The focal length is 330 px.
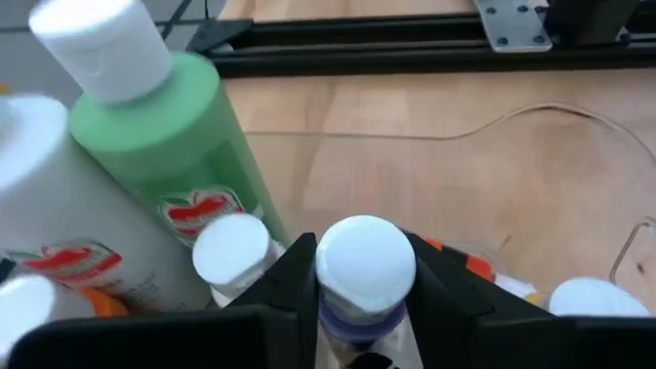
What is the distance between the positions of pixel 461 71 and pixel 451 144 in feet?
0.284

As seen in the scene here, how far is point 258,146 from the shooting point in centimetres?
27.1

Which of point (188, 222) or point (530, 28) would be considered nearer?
point (188, 222)

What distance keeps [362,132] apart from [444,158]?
6.6cm

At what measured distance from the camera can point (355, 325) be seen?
9.0 cm

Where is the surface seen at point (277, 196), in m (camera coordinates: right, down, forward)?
(-0.039, 0.006, 0.241)

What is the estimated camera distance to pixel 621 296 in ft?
0.294

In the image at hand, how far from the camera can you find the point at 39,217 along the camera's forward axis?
0.094m

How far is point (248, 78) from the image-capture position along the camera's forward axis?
0.322 m

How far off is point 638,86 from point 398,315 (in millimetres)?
308

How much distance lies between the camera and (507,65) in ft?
0.941

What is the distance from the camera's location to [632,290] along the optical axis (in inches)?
7.11

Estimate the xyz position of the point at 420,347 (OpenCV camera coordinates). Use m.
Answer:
(0.023, 0.040, 0.083)

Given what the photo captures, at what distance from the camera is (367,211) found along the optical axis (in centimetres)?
22.6

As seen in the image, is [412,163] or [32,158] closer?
[32,158]

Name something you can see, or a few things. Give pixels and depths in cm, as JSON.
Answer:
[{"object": "tiny paint bottle", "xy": [365, 269], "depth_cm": 8.2}, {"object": "tall green bottle", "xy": [168, 144], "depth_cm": 9.2}, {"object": "tall white bottle", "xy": [51, 205], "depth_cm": 9.4}]

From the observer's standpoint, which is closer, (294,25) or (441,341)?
(441,341)

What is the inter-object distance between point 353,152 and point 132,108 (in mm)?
181
